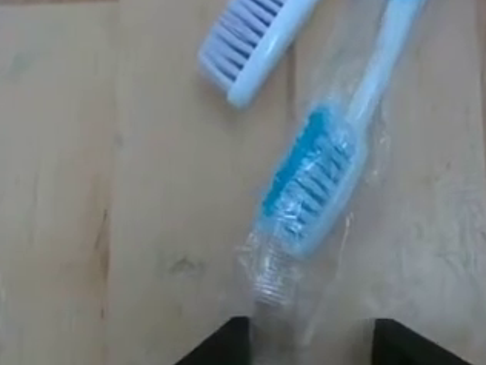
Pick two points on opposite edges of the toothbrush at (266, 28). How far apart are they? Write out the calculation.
Physical size ~ 1.6 cm
Endpoints: (230, 3), (289, 44)
Size in pixels = sqrt((289 - 230)**2 + (44 - 3)**2) = 72 px
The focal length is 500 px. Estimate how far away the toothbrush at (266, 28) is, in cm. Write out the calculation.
Distance from the camera = focal length * physical size / size in pixels = 500 * 1.6 / 72 = 11.1 cm
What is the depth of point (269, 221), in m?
0.110
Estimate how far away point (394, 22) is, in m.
0.116
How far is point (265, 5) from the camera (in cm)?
11.1
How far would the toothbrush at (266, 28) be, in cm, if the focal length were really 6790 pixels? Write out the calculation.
Distance from the camera = focal length * physical size / size in pixels = 6790 * 1.6 / 72 = 150.9 cm
